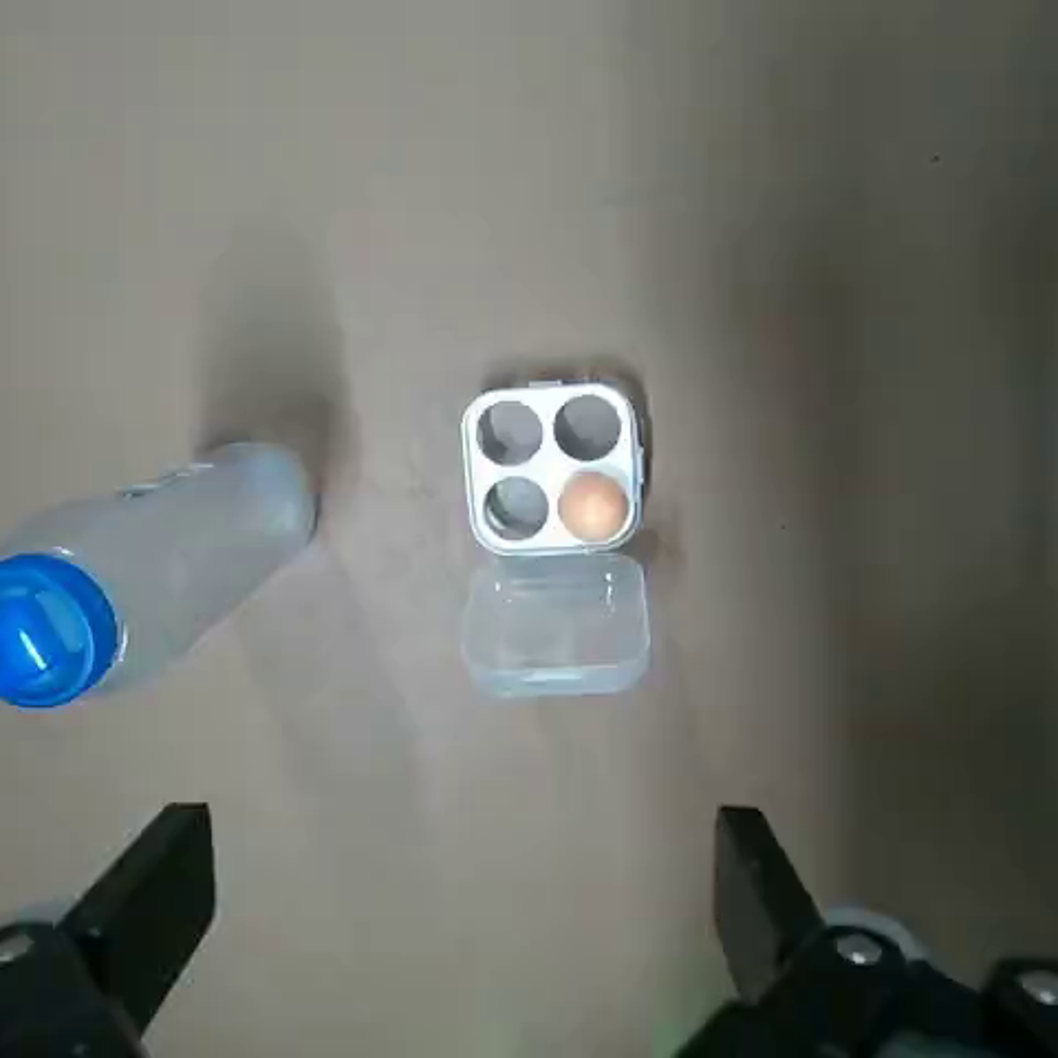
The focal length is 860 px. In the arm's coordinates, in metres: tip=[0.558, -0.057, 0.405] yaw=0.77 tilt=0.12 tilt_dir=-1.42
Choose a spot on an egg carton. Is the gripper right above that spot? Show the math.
Egg carton: pixel (534, 435)
Where the gripper would land: (555, 485)
Gap right in the image ≈ -0.013 m
Gap up in the image ≈ 0.029 m
Image right, in the arm's axes = (cos(yaw), sin(yaw)) = (cos(0.77), sin(0.77)) = (0.718, 0.696)
Image up, in the arm's axes = (-sin(yaw), cos(yaw)) = (-0.696, 0.718)
Move = gap right * image right + gap up * image up = -0.013 * (0.718, 0.696) + 0.029 * (-0.696, 0.718) = (-0.030, 0.012) m
Goal = tip + move = (0.558, -0.057) + (-0.030, 0.012) = (0.528, -0.045) m
Length of the move = sqrt((-0.030)^2 + 0.012^2) = 0.032 m
Lined up (within 0.02 m)? 0.032 >= 0.02, so no
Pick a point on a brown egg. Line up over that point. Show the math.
Brown egg: pixel (591, 501)
Where the gripper would land: (555, 485)
Gap right in the image ≈ 0.022 m
Gap up in the image ≈ -0.007 m
Image right, in the arm's axes = (cos(yaw), sin(yaw)) = (cos(0.77), sin(0.77)) = (0.718, 0.696)
Image up, in the arm's axes = (-sin(yaw), cos(yaw)) = (-0.696, 0.718)
Move = gap right * image right + gap up * image up = 0.022 * (0.718, 0.696) + (-0.007) * (-0.696, 0.718) = (0.021, 0.010) m
Goal = tip + move = (0.558, -0.057) + (0.021, 0.010) = (0.579, -0.047) m
Length of the move = sqrt(0.021^2 + 0.010^2) = 0.023 m
Lined up already (within 0.02 m)? 0.023 >= 0.02, so no
